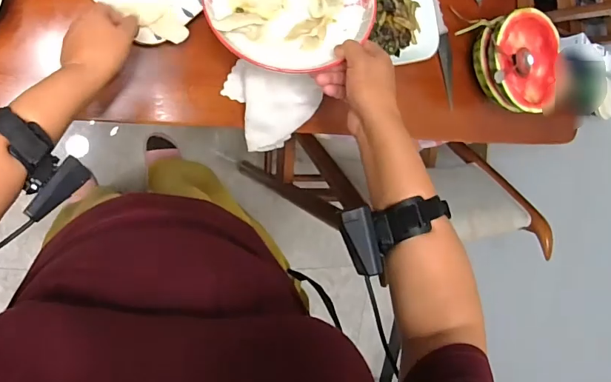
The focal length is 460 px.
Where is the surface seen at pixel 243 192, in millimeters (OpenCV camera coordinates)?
(-197, 5, 1447)

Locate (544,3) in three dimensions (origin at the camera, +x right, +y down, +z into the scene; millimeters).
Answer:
(507, -344, 764)

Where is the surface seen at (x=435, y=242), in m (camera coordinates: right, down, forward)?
(0.125, 0.048, 0.416)

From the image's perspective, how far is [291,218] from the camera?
5.036ft

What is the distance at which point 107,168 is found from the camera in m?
1.236

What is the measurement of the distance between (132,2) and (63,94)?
0.233 metres

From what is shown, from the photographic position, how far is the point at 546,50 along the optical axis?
2.264ft

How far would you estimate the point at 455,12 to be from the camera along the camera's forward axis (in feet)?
2.378

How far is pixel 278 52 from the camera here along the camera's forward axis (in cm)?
50.3

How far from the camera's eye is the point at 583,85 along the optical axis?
81.2 centimetres

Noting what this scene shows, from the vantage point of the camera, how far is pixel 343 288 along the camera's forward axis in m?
1.724

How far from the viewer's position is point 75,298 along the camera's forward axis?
0.940 feet

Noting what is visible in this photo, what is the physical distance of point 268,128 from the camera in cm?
60.7
